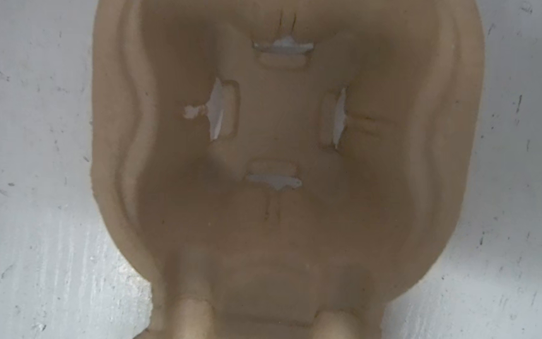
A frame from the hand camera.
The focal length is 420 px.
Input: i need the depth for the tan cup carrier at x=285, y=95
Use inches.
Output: 5.9
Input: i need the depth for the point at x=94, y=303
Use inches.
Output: 6.5
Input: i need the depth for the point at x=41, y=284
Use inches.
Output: 6.3
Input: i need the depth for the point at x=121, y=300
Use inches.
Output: 6.5
